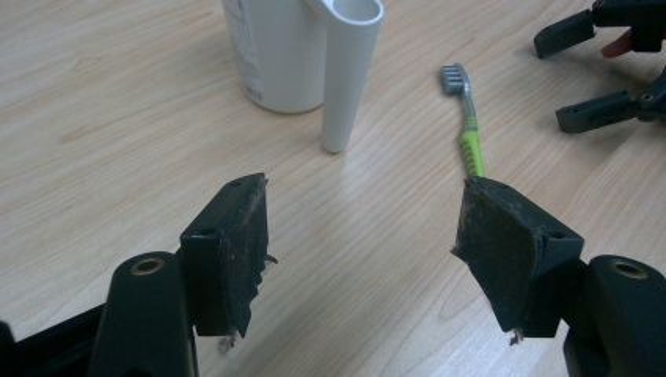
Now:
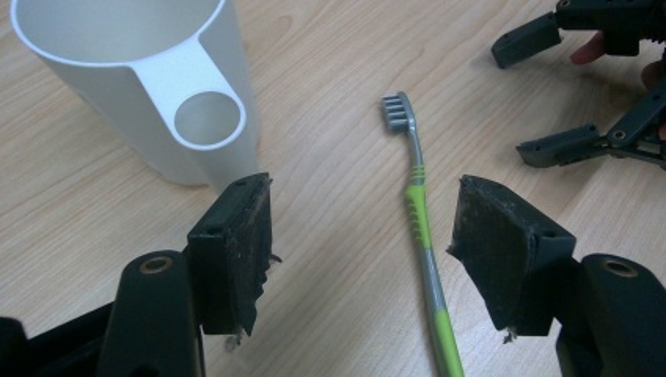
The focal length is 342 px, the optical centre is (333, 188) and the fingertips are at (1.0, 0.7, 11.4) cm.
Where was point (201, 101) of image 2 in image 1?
out of view
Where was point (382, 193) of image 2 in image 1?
[440, 138]
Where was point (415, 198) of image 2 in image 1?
[470, 140]
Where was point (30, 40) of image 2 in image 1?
out of view
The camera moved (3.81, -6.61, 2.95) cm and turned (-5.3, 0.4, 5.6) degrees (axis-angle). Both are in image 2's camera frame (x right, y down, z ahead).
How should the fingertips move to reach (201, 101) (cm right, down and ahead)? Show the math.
Match in image 1: out of view, so can't triangulate
Estimated depth ≈ 10.7 cm
Right of the camera = (x − centre x) × depth ÷ focal length = (201 − 333) × 10.7 ÷ 342 = -4.1 cm
Down from the camera = (y − centre y) × depth ÷ focal length = (101 − 188) × 10.7 ÷ 342 = -2.7 cm
From the fingertips = (right, down, depth) − fingertips = (-4.1, -2.7, 10.7) − (1.0, 0.7, 11.4) = (-5.1, -3.4, -0.7) cm
Between the fingers? no
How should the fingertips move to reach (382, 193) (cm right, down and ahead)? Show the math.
Match in image 1: (440, 138)
Lens distortion: small
With the camera's turn undone = (440, 138) rotated by (5.3, -0.4, -5.6) degrees = (432, 95)
Shift in y = 95 − 193 = -98 px
Pixels from centre = 95 − 188 = -93 px
Depth = (focal length × move down − pixels from centre × move ahead) ÷ shift = (342 × (-6.61) − (-93) × 2.95) ÷ (-98) = (-2260.62 − (-274.35)) ÷ (-98) = -1986.27 ÷ (-98) = 20.3 cm
Right of the camera = (x − centre x) × depth ÷ focal length = (382 − 333) × 20.3 ÷ 342 = 2.9 cm
Down from the camera = (y − centre y) × depth ÷ focal length = (193 − 188) × 20.3 ÷ 342 = 0.3 cm
From the fingertips = (right, down, depth) − fingertips = (2.9, 0.3, 20.3) − (1.0, 0.7, 11.4) = (1.9, -0.4, 8.9) cm
Between the fingers? no
